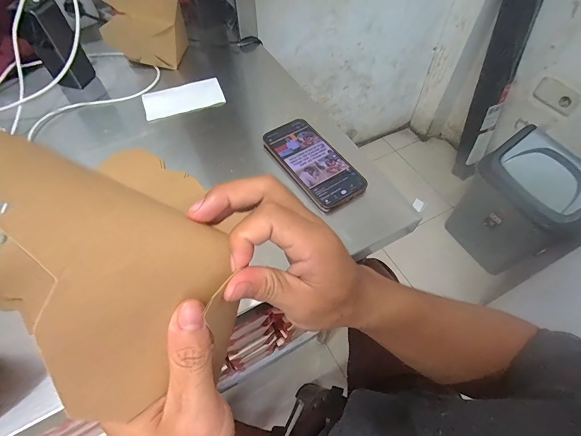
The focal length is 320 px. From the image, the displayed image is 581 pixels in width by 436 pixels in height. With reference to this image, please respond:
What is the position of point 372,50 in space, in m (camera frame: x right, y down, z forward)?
(0.314, -0.645, 1.222)

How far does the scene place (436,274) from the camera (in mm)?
1430

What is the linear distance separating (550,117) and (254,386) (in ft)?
4.675

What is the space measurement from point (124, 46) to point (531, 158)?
1.141m

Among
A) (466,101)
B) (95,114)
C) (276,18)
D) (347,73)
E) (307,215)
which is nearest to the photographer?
(307,215)

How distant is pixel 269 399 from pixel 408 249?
0.908m

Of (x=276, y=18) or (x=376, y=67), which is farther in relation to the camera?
(x=376, y=67)

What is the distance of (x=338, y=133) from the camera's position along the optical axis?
146.5 cm

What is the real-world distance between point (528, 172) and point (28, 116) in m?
1.286

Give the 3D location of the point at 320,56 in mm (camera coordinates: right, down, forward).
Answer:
(108, -572, 1127)

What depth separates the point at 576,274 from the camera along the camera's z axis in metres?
0.730

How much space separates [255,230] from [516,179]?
1102mm

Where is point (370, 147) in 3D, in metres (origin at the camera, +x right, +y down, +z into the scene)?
(0.404, -0.357, 1.610)

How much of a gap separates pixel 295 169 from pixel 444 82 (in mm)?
1286

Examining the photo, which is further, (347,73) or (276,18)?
(347,73)

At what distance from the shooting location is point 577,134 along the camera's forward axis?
1125 millimetres

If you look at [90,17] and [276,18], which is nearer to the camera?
[90,17]

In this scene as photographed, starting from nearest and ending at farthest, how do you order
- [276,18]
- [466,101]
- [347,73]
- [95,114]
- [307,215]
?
[307,215], [95,114], [276,18], [347,73], [466,101]

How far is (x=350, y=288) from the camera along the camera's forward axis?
222mm

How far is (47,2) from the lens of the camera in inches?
18.92

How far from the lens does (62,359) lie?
14.4 cm

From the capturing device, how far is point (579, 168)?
3.077 feet

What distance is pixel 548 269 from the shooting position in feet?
2.594
